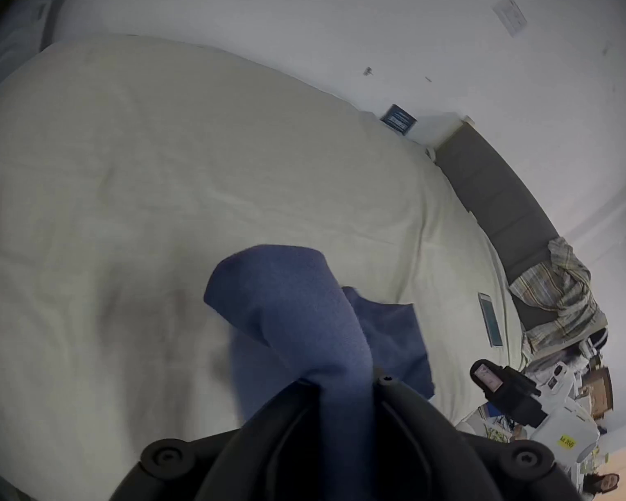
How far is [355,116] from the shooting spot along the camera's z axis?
83.0cm

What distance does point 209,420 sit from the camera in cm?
16.5

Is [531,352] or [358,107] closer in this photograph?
[531,352]

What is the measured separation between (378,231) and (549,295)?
67.3 cm

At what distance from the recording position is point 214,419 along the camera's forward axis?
168 mm

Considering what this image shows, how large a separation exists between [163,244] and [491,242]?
3.396ft

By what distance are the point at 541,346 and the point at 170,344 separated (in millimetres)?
967

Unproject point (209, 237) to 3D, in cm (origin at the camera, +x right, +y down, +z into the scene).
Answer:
(-12.5, -1.6, 26.6)

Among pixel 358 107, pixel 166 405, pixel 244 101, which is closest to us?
pixel 166 405

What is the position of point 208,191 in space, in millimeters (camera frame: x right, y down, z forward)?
(-145, -81, 297)

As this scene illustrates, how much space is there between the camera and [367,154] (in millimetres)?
632

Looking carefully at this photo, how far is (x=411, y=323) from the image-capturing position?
34.8 centimetres

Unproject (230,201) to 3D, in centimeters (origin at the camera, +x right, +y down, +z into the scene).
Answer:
(-11.5, -6.7, 30.8)

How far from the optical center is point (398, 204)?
21.59 inches

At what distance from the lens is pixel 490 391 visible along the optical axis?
200 mm

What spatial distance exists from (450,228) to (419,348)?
1.529 ft

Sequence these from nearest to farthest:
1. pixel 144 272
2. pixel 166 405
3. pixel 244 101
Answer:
pixel 166 405 → pixel 144 272 → pixel 244 101

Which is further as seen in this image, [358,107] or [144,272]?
[358,107]

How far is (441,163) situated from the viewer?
106.4 centimetres

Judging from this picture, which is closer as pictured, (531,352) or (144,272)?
(144,272)

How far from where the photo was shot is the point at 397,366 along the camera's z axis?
0.287m

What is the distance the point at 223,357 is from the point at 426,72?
1300mm

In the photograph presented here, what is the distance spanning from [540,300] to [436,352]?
565 mm
